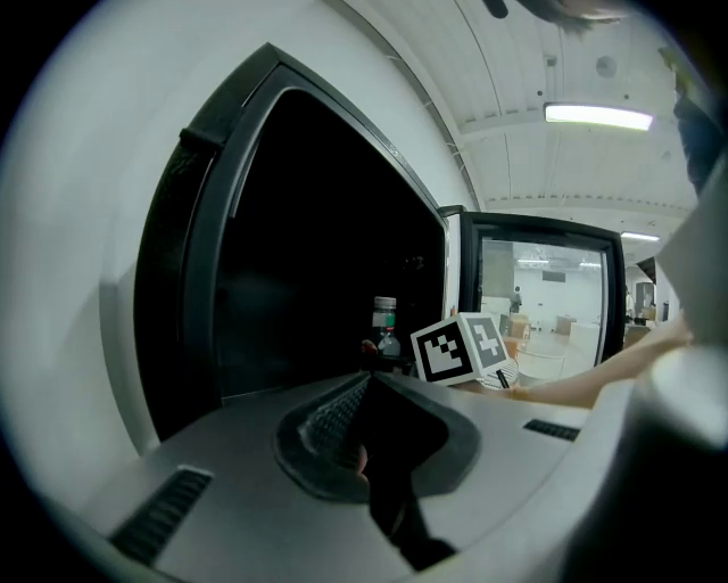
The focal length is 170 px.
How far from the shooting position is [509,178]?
6.571 feet

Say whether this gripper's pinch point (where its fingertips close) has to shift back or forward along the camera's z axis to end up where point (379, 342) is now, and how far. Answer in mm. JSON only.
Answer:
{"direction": "forward", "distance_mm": 174}

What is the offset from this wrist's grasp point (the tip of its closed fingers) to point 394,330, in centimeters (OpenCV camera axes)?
(4.4, 2.8, 21.7)

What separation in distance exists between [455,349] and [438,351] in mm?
18

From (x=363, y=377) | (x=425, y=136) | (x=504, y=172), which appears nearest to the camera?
(x=363, y=377)

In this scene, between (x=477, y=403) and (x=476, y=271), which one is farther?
(x=476, y=271)

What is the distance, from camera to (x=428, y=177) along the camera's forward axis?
1.129 metres

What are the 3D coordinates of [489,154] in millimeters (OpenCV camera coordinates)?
(1642, -1809, 1660)

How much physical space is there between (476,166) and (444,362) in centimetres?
300.3

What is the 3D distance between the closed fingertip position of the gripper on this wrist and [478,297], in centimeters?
25.4

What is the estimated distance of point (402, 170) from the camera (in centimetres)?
17.6

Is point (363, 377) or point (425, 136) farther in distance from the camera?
point (425, 136)

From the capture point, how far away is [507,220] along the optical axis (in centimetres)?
25.2

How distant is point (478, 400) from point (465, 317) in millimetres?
109

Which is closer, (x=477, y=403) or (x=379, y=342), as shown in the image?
(x=477, y=403)

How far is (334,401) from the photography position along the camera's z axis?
0.073 m

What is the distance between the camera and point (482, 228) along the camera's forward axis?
10.71 inches

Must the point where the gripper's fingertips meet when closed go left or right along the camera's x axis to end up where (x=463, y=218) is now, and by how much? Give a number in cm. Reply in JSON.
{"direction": "right", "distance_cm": 16.7}

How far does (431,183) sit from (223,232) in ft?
4.887

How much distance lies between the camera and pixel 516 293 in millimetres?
266

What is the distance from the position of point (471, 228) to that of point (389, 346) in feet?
0.847

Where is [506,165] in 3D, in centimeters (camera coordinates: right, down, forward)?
(203.4, -180.0, 176.9)

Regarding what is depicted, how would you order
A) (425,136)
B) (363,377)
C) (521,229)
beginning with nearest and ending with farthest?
(363,377) → (521,229) → (425,136)

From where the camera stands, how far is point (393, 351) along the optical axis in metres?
0.292

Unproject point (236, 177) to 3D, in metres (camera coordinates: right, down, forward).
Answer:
(-0.062, -0.053, 0.061)

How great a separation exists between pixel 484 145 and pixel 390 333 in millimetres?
2676

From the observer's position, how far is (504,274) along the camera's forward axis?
10.82 inches
